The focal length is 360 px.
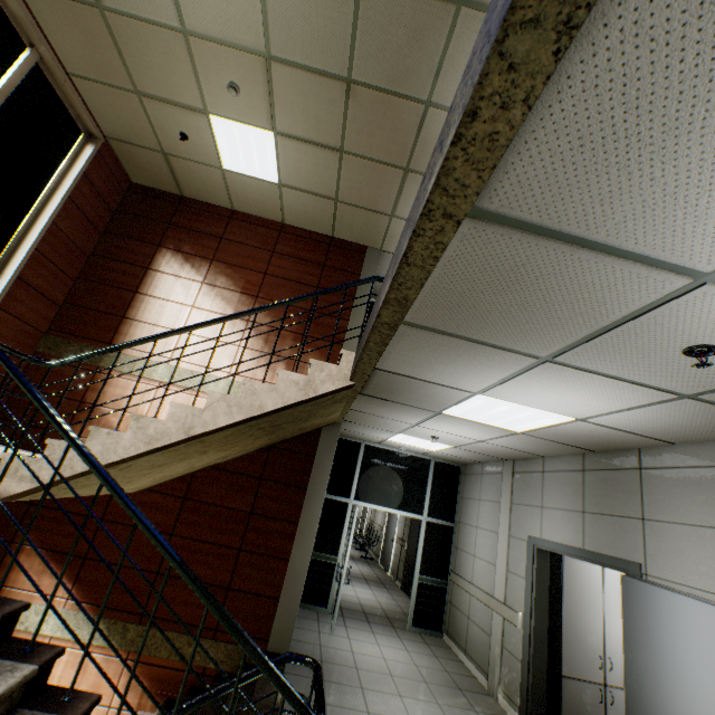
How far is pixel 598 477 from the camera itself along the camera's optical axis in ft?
13.8

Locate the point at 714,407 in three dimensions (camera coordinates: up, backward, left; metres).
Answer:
(-0.34, -2.44, -2.44)

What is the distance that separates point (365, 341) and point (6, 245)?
18.9ft

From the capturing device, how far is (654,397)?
2.50m

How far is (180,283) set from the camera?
642 centimetres

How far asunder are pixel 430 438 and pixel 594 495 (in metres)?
2.32

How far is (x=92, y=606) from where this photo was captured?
479cm

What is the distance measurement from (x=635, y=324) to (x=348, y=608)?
786cm

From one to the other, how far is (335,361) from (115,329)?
12.2ft

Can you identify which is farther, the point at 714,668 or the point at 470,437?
the point at 470,437

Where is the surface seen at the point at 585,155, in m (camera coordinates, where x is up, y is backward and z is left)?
(0.59, -1.05, -0.67)

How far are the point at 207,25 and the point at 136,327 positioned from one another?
4344mm

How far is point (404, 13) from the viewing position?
3.64 meters

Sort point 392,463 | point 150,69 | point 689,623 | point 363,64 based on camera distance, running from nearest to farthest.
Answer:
point 689,623, point 363,64, point 150,69, point 392,463

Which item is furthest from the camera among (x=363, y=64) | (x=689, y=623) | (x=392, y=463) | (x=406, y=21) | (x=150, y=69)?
(x=392, y=463)

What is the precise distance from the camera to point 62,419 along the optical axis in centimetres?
237

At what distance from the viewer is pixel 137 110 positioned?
17.7 ft

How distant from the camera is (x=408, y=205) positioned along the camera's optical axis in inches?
235

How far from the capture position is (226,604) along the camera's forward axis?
196 inches

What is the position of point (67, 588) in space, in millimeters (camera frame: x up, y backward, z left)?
(-1350, -2092, 1696)

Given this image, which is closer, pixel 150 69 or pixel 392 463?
pixel 150 69

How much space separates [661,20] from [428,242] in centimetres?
79

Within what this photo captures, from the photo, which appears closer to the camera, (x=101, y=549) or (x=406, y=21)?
(x=406, y=21)
